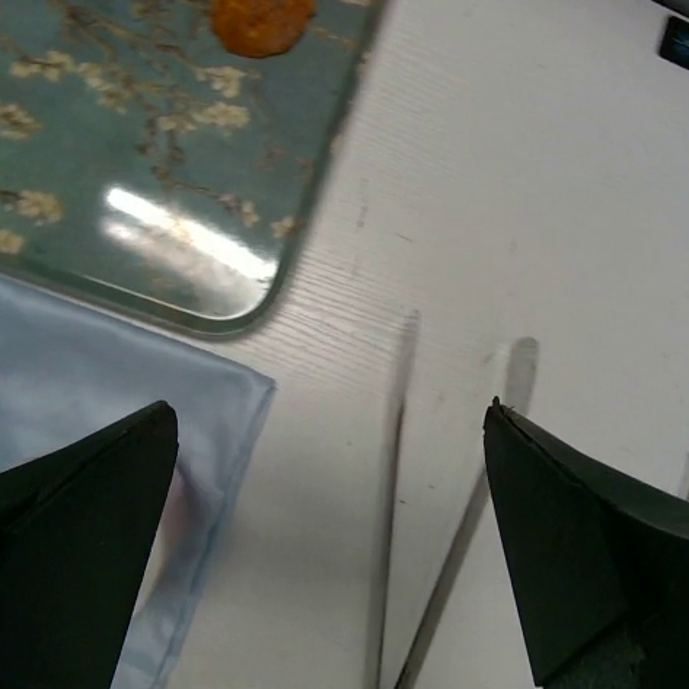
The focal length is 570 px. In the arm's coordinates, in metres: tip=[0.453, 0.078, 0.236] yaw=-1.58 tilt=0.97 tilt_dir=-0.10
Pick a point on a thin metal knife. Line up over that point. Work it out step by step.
Thin metal knife: pixel (523, 354)
Spot straight below the gripper: (297, 405)
Error right in the image ~ 0.153 m
Error up in the image ~ 0.035 m
Image right, in the arm's axes = (cos(yaw), sin(yaw)) = (cos(-1.58), sin(-1.58)) = (-0.009, -1.000)
Image up, in the arm's axes = (-sin(yaw), cos(yaw)) = (1.000, -0.009)
Move = error right * image right + error up * image up = 0.153 * (-0.009, -1.000) + 0.035 * (1.000, -0.009) = (0.034, -0.153) m
Target = tip + move = (0.453, 0.078) + (0.034, -0.153) = (0.487, -0.075) m
Length of the move = sqrt(0.034**2 + (-0.153)**2) = 0.157 m
Lined up before the move (within 0.02 m)? 0.157 >= 0.02, so no
